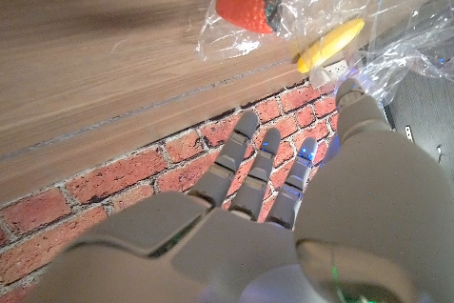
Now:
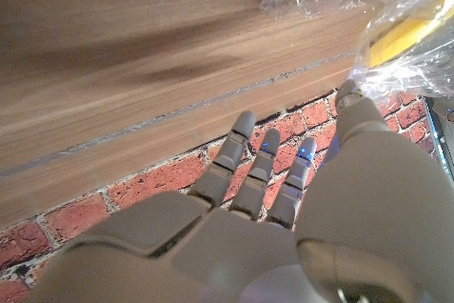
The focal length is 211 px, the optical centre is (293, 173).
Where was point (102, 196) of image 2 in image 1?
[60, 190]
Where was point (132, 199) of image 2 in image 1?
[91, 191]
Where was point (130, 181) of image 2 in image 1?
[89, 175]
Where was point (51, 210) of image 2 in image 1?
[7, 204]
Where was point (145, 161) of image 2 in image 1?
[102, 156]
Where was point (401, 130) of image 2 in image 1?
hidden
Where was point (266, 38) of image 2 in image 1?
[196, 61]
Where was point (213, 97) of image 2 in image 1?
[162, 100]
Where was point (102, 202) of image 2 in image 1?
[60, 195]
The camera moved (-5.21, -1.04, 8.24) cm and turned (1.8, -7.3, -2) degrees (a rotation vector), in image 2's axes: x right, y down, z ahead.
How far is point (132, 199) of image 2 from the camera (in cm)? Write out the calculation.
Match in image 1: (91, 191)
Lens distortion: small
With the camera's turn undone = (91, 191) rotated by (-1.8, 7.3, 2) degrees = (136, 190)
Parallax in y = 190 - 199 = -9 px, too small to triangulate
Depth ~ 44.0 cm
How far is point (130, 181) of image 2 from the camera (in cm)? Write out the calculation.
Match in image 1: (89, 175)
Lens distortion: small
With the camera's turn undone = (89, 175) rotated by (-1.8, 7.3, 2) degrees = (135, 175)
Parallax in y = 175 - 181 = -6 px, too small to triangulate
Depth ~ 44.0 cm
